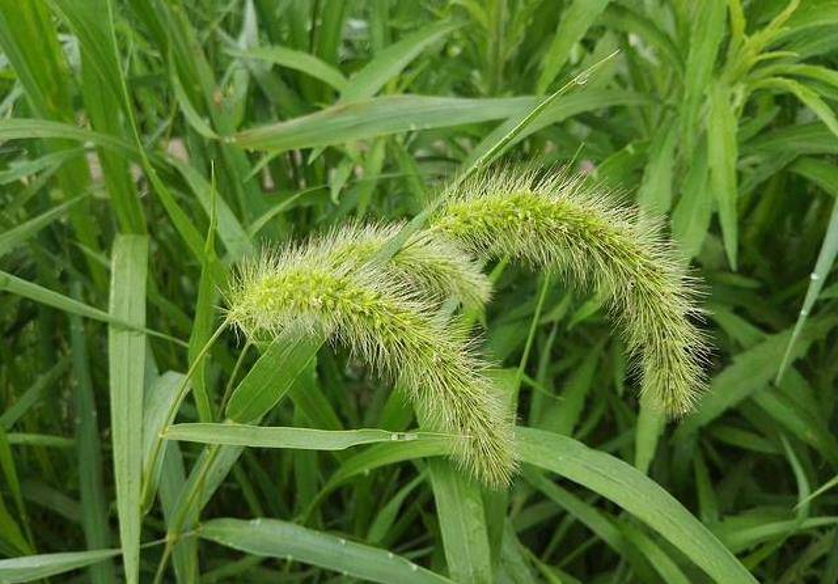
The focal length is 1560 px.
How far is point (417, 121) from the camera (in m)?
0.54
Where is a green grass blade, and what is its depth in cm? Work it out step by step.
Position in the image: (286, 436)
Edges: (163, 434), (435, 439)
Size in the image = √((435 - 163)² + (439 - 434)²) = 272 px
Physical size ≈ 7.5 cm
Depth = focal length · physical size / size in the image = 1560 · 7.5 / 272 = 43.0 cm
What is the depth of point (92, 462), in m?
0.57
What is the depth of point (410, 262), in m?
0.42
